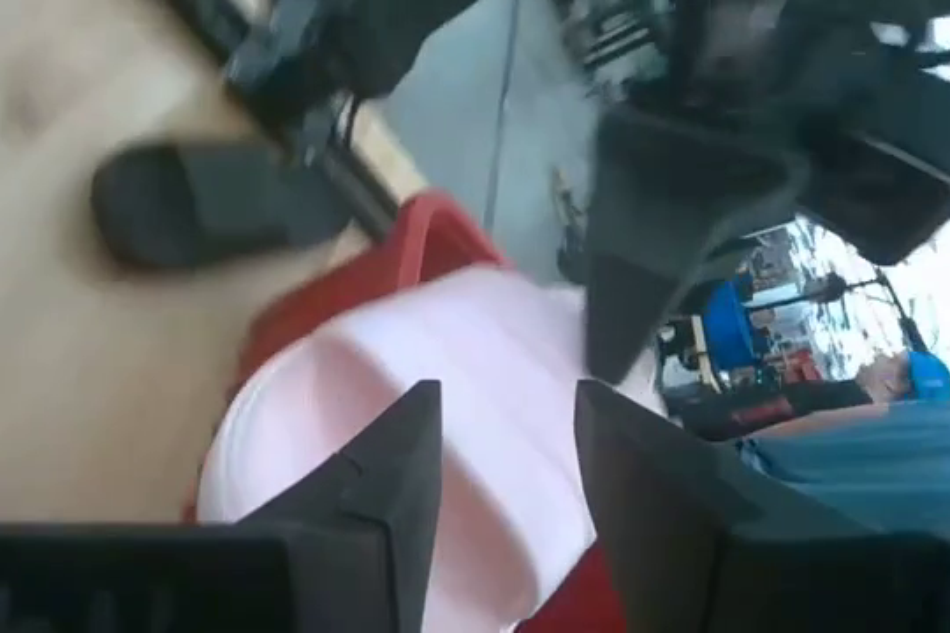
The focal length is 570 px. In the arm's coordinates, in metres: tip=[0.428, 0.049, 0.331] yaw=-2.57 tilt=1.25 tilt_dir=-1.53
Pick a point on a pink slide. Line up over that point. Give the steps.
Pink slide: pixel (475, 331)
Where the gripper would land: left of the image
Offset right in the image ≈ 0.044 m
Offset up in the image ≈ 0.052 m
Image right, in the arm's axes = (cos(yaw), sin(yaw)) = (cos(-2.57), sin(-2.57)) = (-0.841, -0.541)
Image up, in the arm's axes = (-sin(yaw), cos(yaw)) = (0.541, -0.841)
Move = offset right × image right + offset up × image up = 0.044 × (-0.841, -0.541) + 0.052 × (0.541, -0.841) = (-0.009, -0.068) m
New position = tip + move = (0.428, 0.049) + (-0.009, -0.068) = (0.419, -0.019) m
Distance to move = √((-0.009)² + (-0.068)²) = 0.069 m
Lined up before the move (within 0.02 m)? 0.069 ≥ 0.02, so no
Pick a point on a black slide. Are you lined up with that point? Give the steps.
Black slide: pixel (199, 203)
Where the gripper would land: left of the image
Offset right in the image ≈ 0.065 m
Offset up in the image ≈ 0.259 m
Image right, in the arm's axes = (cos(yaw), sin(yaw)) = (cos(-2.57), sin(-2.57)) = (-0.841, -0.541)
Image up, in the arm's axes = (-sin(yaw), cos(yaw)) = (0.541, -0.841)
Move = offset right × image right + offset up × image up = 0.065 × (-0.841, -0.541) + 0.259 × (0.541, -0.841) = (0.085, -0.253) m
New position = tip + move = (0.428, 0.049) + (0.085, -0.253) = (0.513, -0.204) m
Distance to move = √(0.085² + (-0.253)²) = 0.267 m
Lined up (within 0.02 m)? 0.267 ≥ 0.02, so no
